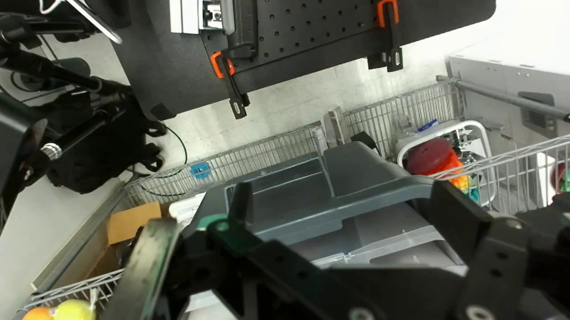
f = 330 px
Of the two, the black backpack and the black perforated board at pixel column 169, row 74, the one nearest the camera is the black perforated board.
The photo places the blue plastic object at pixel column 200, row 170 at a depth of 1381 mm.
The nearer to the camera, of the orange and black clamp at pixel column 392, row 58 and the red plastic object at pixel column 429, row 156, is the orange and black clamp.
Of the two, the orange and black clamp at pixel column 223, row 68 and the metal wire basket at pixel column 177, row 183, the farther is the metal wire basket.
